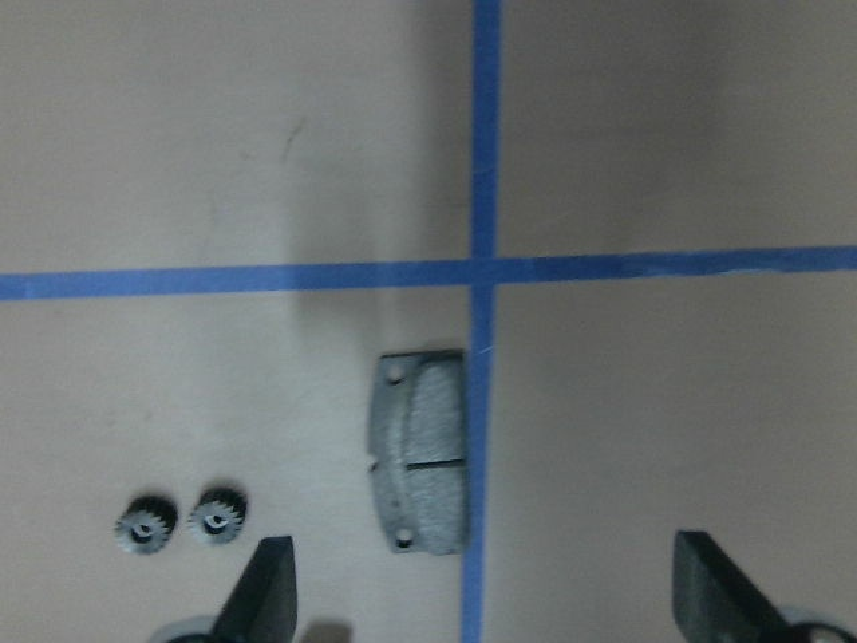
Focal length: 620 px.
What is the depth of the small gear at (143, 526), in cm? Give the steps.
Real size ≈ 2.5 cm
Edge pixels: (131, 552), (159, 497)
Size in pixels = √((159 − 131)² + (552 − 497)²) = 62 px
Distance = focal length × real size ÷ size in pixels = 620 × 2.5 ÷ 62 = 25.0 cm
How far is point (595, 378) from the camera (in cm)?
25.8
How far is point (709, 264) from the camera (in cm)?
24.7
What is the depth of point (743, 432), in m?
0.269
